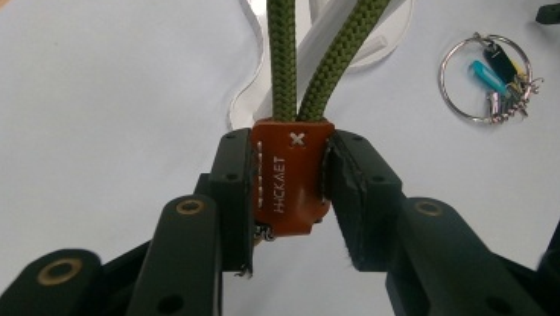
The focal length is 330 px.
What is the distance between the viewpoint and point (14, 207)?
21.6cm

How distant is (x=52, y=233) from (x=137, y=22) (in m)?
0.168

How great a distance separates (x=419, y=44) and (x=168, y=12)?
0.236 meters

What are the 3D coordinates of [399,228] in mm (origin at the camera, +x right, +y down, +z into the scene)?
(27, 16, 75)

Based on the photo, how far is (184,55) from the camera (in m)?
0.262

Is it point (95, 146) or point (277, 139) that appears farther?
point (95, 146)

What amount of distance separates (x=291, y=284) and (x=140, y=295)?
0.742 ft

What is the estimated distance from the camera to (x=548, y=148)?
0.358m

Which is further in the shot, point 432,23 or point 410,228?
point 432,23

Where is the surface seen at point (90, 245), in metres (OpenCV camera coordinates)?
(-0.133, 0.061, 0.226)

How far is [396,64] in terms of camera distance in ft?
1.042

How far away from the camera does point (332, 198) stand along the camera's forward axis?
0.103 metres

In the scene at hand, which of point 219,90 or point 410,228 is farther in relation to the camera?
point 219,90

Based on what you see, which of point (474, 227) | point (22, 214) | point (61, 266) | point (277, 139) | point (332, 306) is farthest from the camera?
point (474, 227)

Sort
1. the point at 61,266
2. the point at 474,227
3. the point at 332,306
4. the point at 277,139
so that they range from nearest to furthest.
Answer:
1. the point at 61,266
2. the point at 277,139
3. the point at 332,306
4. the point at 474,227

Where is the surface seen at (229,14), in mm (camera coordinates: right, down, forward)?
(-43, -121, 277)

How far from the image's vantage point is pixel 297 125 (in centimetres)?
10.0

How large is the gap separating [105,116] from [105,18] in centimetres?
7.6

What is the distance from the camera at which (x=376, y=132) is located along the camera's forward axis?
301 mm

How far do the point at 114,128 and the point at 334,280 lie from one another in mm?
209

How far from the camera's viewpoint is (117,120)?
0.792 feet

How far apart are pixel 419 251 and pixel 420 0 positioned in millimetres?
344

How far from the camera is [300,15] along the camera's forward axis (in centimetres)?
28.8
